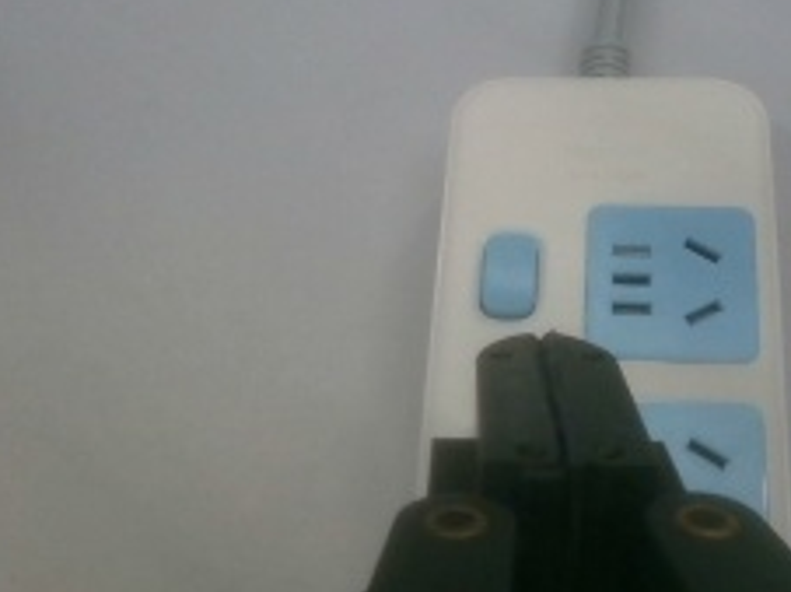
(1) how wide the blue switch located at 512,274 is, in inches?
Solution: 0.5 in, roughly.
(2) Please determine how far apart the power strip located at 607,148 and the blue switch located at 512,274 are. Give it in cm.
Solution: Best guess: 3.7 cm.
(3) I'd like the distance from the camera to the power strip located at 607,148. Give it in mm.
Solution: About 166 mm from the camera.
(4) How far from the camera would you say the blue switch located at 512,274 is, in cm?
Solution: Roughly 15.8 cm from the viewpoint.
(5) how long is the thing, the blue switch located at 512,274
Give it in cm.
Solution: Roughly 1.8 cm at its longest.
